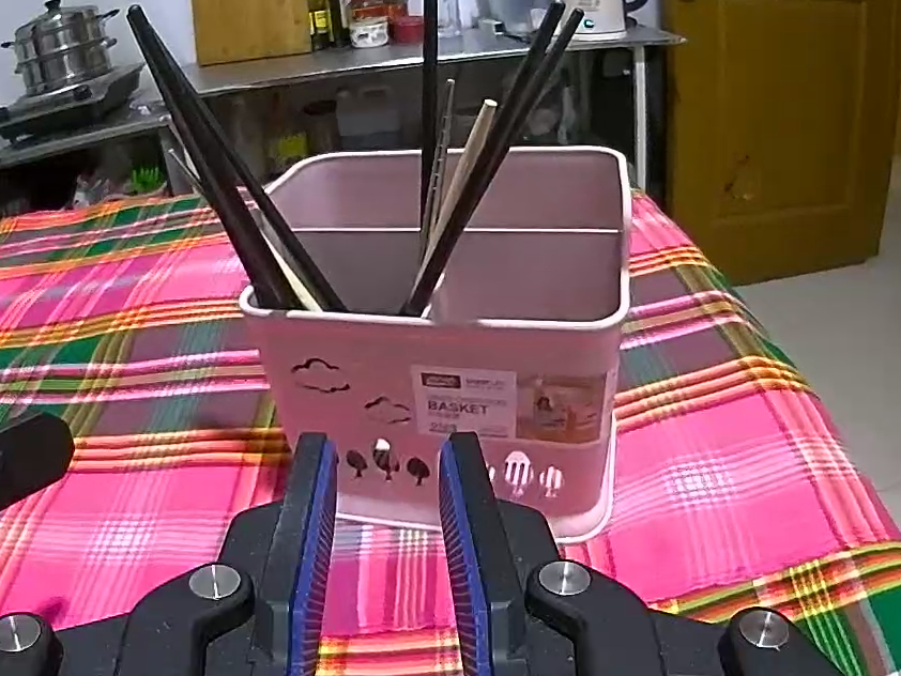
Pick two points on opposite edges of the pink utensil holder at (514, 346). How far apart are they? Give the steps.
Actual span ≈ 13.6 cm
Edges: (253, 339), (619, 344)
Span in the image = √((619 - 253)² + (344 - 339)²) = 366 px
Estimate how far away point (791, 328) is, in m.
1.460
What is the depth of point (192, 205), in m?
0.688
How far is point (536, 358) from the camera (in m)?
0.219
